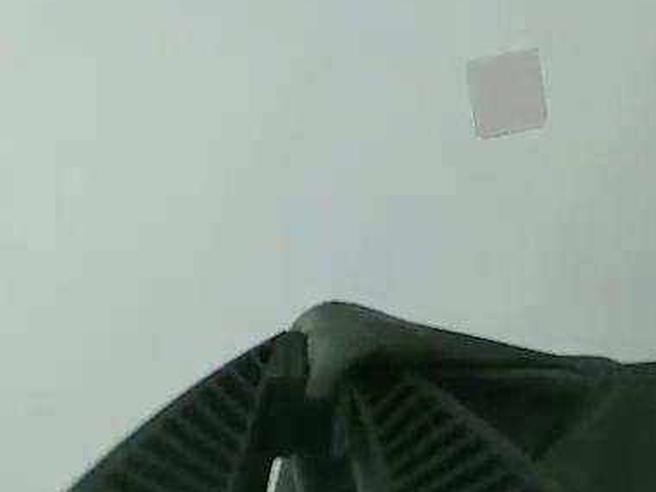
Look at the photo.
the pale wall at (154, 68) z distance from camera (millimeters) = 524
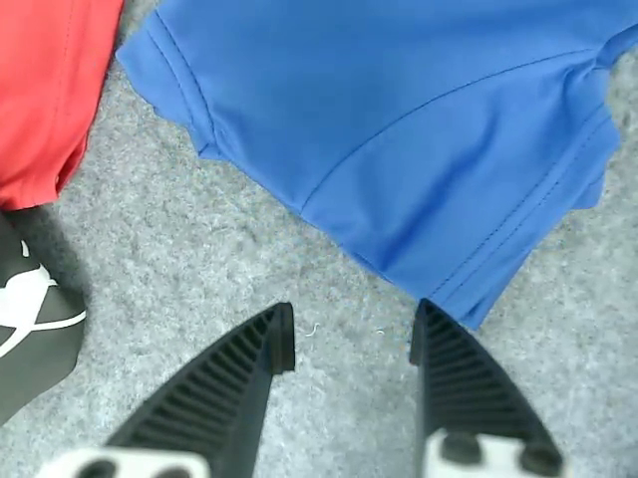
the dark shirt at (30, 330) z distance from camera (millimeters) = 200
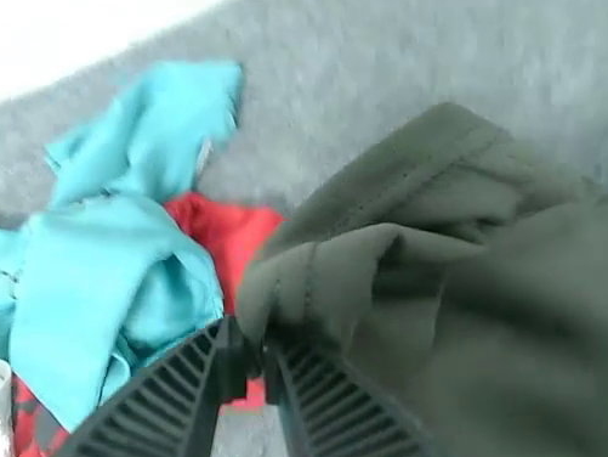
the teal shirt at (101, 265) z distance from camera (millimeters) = 260
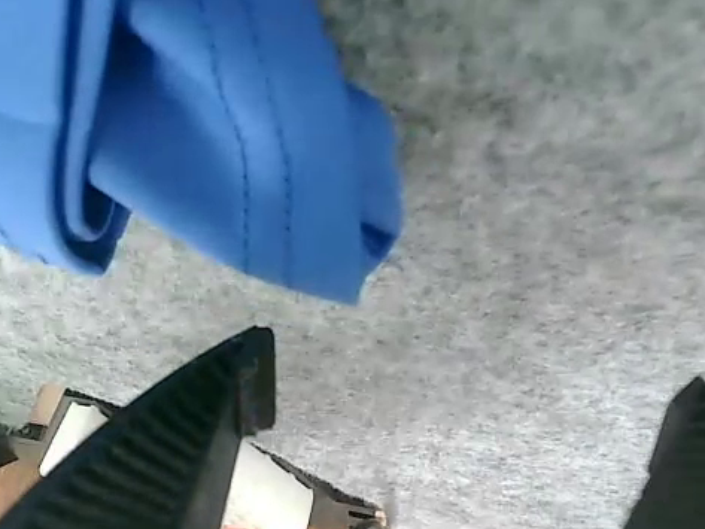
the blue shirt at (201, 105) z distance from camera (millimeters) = 93
